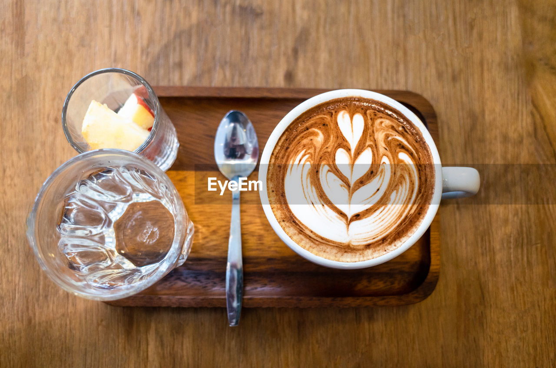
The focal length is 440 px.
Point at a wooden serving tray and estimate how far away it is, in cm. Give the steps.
Position in the image: (258, 235)
Opposite edges: (156, 91), (414, 302)
Apparent size = √((414 - 156)² + (302 - 91)²) = 333 px
Actual size ≈ 21.1 cm
Depth = focal length × actual size / apparent size = 440 × 21.1 / 333 = 27.9 cm
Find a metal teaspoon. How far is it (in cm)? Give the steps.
Position in the image: (234, 168)
Opposite edges: (234, 325), (236, 110)
Apparent size = √((236 - 234)² + (325 - 110)²) = 215 px
Actual size ≈ 13.8 cm
Depth = focal length × actual size / apparent size = 440 × 13.8 / 215 = 28.2 cm
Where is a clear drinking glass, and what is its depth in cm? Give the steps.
Position in the image: (108, 225)
Opposite edges: (28, 227), (192, 222)
Apparent size = √((192 - 28)² + (227 - 222)²) = 164 px
Actual size ≈ 9.7 cm
Depth = focal length × actual size / apparent size = 440 × 9.7 / 164 = 26.0 cm
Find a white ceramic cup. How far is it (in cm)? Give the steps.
Position in the image: (442, 176)
Opposite edges: (260, 169), (478, 186)
Apparent size = √((478 - 260)² + (186 - 169)²) = 219 px
Actual size ≈ 12.2 cm
Depth = focal length × actual size / apparent size = 440 × 12.2 / 219 = 24.5 cm
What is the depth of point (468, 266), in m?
0.302
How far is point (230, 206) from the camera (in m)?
0.282
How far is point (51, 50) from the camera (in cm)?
31.7
